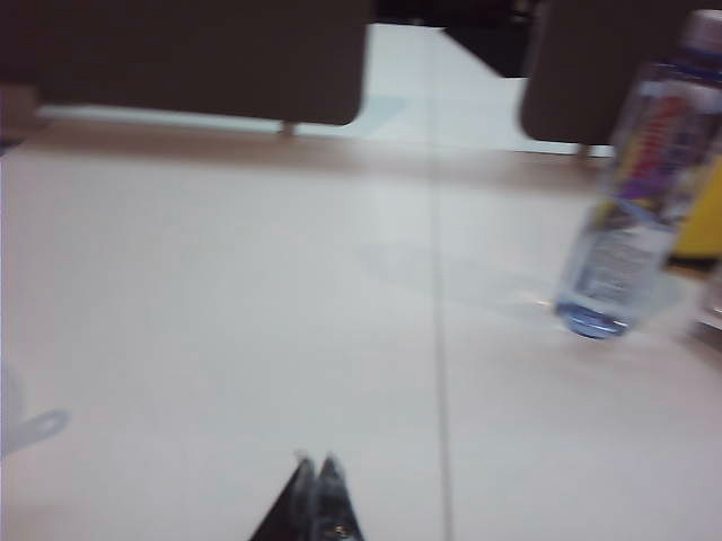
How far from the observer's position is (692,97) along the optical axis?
30.5cm

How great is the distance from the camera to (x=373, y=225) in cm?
53.1

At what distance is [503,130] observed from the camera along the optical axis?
76.5 centimetres

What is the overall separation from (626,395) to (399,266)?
0.211m

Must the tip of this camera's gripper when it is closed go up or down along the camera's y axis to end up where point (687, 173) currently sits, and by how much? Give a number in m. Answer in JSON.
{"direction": "up", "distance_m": 0.099}

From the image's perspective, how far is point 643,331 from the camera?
1.395ft

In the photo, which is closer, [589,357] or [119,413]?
[119,413]

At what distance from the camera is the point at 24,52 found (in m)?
0.653

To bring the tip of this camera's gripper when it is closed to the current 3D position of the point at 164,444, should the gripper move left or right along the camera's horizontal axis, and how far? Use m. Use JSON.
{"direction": "left", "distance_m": 0.117}

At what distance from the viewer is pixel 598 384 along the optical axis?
37.6 centimetres

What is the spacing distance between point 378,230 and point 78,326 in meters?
0.280

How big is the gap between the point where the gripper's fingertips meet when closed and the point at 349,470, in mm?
232

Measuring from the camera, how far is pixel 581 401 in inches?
14.25

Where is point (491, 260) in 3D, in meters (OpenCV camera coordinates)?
(0.119, -0.008, 0.494)

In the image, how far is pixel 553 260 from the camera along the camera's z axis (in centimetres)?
49.9

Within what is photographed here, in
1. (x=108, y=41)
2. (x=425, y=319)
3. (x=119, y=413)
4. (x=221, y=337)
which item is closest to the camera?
(x=119, y=413)

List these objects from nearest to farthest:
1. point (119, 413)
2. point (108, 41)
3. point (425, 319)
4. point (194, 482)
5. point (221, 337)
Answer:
point (194, 482)
point (119, 413)
point (221, 337)
point (425, 319)
point (108, 41)

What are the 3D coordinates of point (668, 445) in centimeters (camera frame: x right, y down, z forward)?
(19.7, 11.6, 33.7)

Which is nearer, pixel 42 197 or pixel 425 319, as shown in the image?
pixel 425 319

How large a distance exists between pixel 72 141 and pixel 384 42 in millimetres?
718

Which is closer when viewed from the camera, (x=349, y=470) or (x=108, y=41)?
(x=349, y=470)

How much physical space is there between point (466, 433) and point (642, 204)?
0.643 feet

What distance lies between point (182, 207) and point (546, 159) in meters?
0.465

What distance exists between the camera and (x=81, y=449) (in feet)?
1.029

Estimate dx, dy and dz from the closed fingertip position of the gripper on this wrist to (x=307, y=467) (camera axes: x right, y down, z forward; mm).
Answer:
(-27, 83, 215)

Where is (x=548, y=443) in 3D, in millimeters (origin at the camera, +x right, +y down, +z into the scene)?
(117, 113, 333)

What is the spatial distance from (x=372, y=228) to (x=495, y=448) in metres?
0.266
